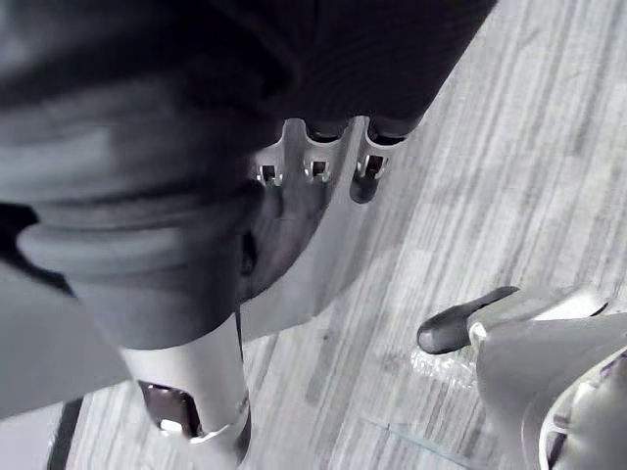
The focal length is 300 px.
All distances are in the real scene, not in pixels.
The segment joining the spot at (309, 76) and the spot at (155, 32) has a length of 3.8 cm.
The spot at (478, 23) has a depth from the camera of 6.6 cm.
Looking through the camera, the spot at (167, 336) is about 6.1 cm away.
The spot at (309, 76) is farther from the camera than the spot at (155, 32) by 2.9 cm.
